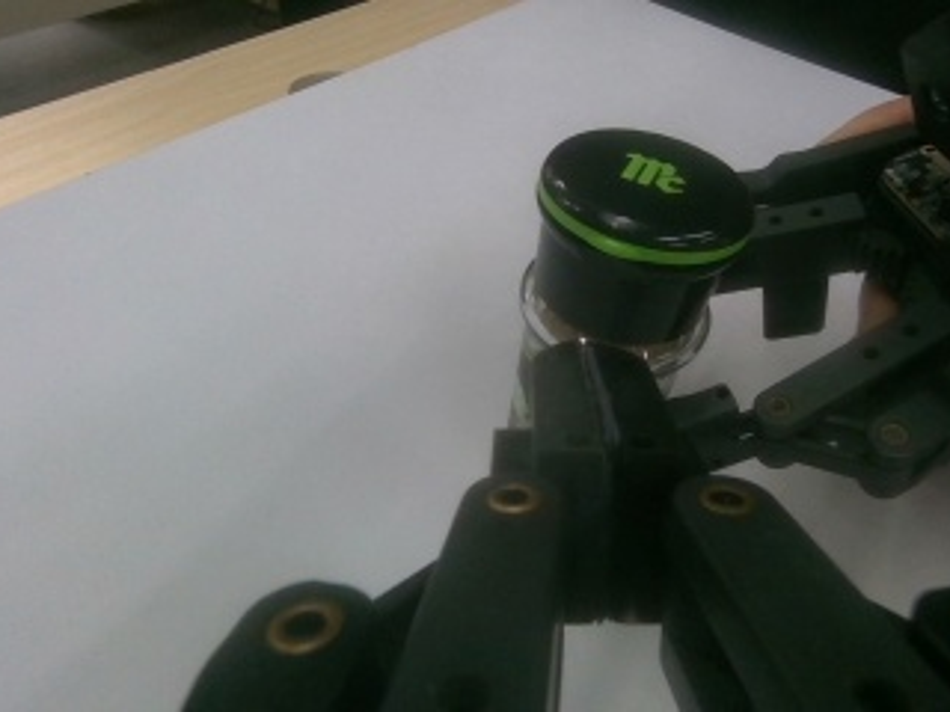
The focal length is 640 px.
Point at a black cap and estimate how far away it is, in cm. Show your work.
Pixel: (642, 200)
Opposite edges: (542, 234), (744, 241)
Span in pixels = sqrt((744 - 542)^2 + (241 - 234)^2) = 202 px
Actual span ≈ 3.6 cm
Distance = focal length * actual span / span in pixels = 640 * 3.6 / 202 = 11.4 cm
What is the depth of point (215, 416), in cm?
19.7
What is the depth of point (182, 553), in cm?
16.8
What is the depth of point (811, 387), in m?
0.134
